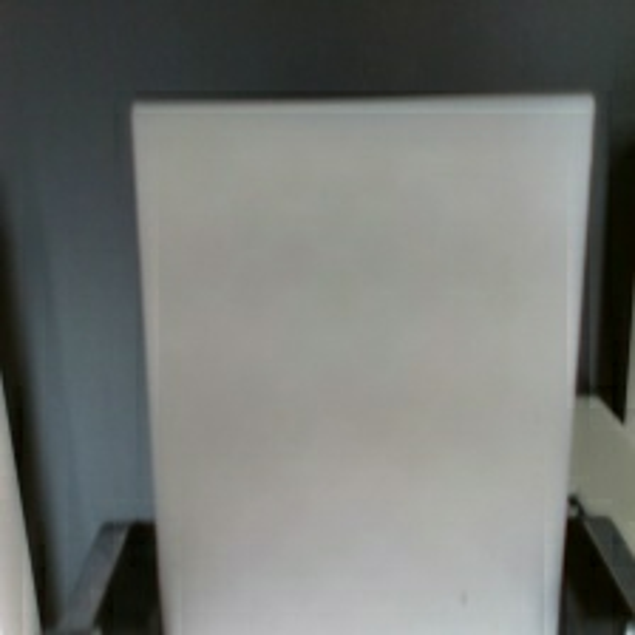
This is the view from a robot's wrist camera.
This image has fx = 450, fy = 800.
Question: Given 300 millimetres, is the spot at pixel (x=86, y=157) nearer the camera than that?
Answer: yes

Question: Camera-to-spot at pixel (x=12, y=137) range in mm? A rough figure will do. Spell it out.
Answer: two hundred twenty-six millimetres

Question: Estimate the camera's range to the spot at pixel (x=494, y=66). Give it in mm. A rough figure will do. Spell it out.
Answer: two hundred thirty millimetres

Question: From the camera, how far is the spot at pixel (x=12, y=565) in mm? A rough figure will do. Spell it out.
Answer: two hundred fifty-eight millimetres

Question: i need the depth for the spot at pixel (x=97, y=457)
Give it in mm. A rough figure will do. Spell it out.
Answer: two hundred fifty-eight millimetres

